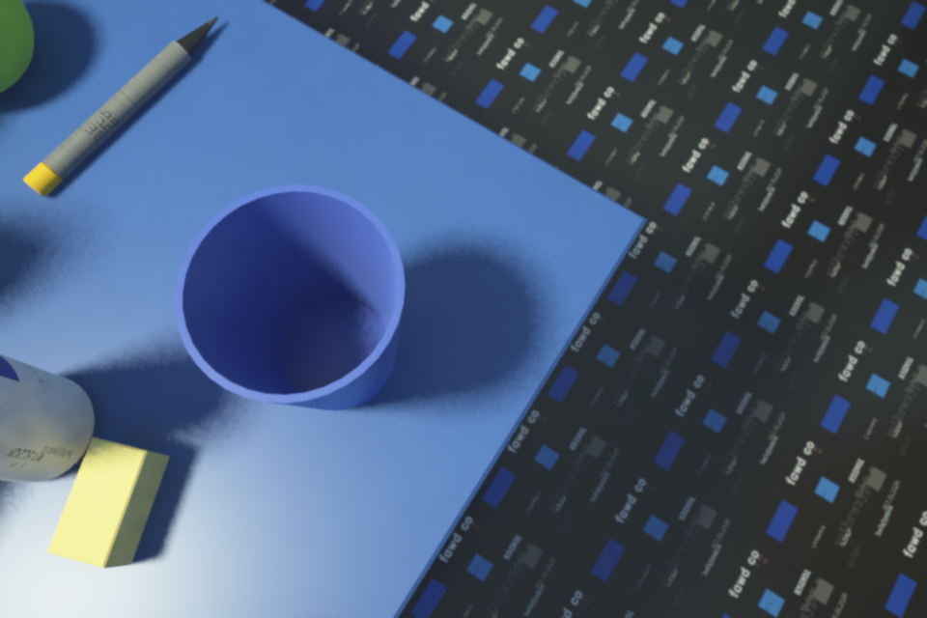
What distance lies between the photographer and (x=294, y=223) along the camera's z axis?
30.4 cm

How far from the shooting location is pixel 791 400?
1.133 m

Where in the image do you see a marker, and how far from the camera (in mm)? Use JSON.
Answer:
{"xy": [115, 111], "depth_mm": 398}

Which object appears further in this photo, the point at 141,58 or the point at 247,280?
the point at 141,58

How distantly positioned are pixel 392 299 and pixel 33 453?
17.3cm

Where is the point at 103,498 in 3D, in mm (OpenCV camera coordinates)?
(-163, 86, 323)

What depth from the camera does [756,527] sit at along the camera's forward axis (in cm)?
107.7

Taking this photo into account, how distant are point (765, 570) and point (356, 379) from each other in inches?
39.42

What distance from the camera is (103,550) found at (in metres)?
0.316

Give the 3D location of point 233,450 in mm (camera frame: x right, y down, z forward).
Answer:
(-115, 71, 356)

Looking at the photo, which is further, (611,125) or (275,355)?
(611,125)

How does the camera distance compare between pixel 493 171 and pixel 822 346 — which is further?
pixel 822 346

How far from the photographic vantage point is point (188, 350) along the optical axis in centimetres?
26.4

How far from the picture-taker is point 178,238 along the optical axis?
38.9cm

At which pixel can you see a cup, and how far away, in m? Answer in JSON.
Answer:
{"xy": [294, 298], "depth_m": 0.358}

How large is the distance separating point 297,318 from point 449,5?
114.0cm

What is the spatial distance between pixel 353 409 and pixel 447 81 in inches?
41.36

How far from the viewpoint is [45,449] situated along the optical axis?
321 mm

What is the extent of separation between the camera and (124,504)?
32.2cm
